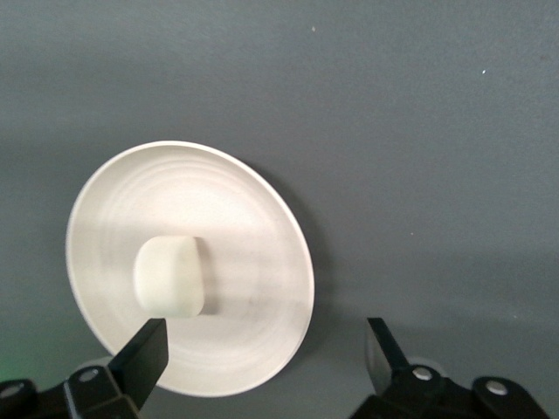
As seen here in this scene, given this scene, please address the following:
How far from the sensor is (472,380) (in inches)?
9.51

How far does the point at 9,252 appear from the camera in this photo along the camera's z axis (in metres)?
0.306

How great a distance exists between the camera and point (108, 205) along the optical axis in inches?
10.14

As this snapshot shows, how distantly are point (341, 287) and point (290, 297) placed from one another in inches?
1.59

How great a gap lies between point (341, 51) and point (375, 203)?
0.103 meters

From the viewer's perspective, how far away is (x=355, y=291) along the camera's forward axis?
24.8 cm

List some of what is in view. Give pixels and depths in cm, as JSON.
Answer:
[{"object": "bun", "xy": [170, 278], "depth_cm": 22.1}, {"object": "plate", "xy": [237, 219], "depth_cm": 24.7}]

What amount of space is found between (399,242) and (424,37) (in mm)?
132

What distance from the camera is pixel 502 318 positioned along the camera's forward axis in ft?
0.757

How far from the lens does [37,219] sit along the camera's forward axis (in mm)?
293

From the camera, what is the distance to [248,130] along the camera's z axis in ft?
0.788

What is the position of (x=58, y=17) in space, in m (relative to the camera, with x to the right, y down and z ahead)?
(-0.168, -0.146, 0.252)

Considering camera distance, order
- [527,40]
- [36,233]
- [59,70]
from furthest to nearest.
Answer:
[36,233] → [59,70] → [527,40]

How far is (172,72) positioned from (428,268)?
22.9 cm

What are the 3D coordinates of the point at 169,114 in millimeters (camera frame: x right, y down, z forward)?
(-84, -71, 250)

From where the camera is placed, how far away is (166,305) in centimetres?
22.5

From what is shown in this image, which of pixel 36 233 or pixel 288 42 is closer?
pixel 288 42

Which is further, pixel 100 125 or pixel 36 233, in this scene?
pixel 36 233
